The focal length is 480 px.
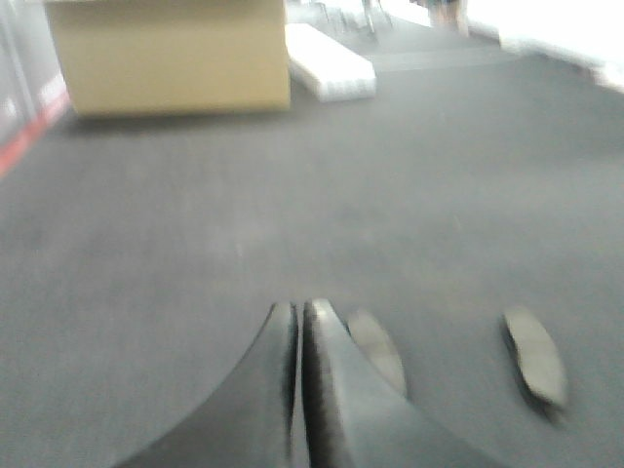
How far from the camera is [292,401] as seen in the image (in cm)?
8.7

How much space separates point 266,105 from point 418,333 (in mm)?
711

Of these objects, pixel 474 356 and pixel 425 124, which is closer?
pixel 474 356

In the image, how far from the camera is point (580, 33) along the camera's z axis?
1.256 m

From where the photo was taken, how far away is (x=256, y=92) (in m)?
1.019

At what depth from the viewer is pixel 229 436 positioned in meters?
0.072

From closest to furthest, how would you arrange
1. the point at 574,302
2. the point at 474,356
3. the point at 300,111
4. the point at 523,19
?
the point at 474,356, the point at 574,302, the point at 300,111, the point at 523,19

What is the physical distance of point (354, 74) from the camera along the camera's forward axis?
3.648 feet

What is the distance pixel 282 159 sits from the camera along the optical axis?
79.7 cm

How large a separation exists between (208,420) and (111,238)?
56.1cm

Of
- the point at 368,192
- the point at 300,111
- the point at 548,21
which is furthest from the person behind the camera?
the point at 548,21

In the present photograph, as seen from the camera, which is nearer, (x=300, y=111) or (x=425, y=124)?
(x=425, y=124)

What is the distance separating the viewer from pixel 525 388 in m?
0.378

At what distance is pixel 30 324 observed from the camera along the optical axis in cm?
46.4

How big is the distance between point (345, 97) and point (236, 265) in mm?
666

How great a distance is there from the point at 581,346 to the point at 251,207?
16.11 inches

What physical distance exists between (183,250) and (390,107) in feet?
2.071

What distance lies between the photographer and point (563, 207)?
63.5 centimetres

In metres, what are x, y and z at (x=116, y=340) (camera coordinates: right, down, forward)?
(-0.167, 0.117, 0.441)

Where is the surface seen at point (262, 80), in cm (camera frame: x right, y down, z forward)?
(-7.6, -27.8, 100.8)

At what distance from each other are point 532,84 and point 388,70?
36.1 cm

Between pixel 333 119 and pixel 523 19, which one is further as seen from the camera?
pixel 523 19

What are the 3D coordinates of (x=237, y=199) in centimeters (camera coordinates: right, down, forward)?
(-8.7, -1.9, 67.6)
